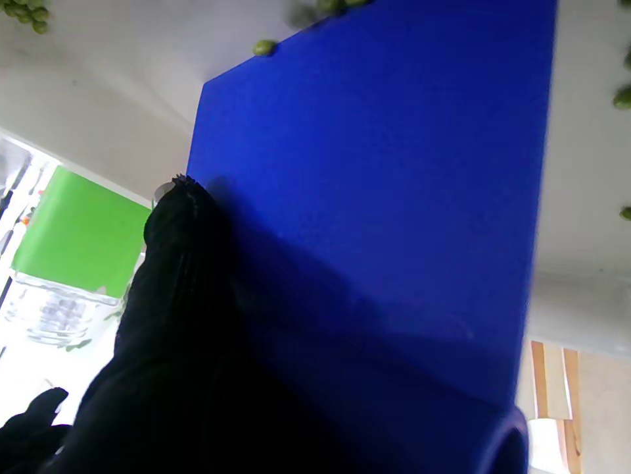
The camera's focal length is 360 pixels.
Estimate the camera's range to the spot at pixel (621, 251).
about 0.171 m
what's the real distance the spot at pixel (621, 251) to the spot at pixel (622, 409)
about 0.289 m
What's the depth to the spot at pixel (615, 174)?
about 0.121 m
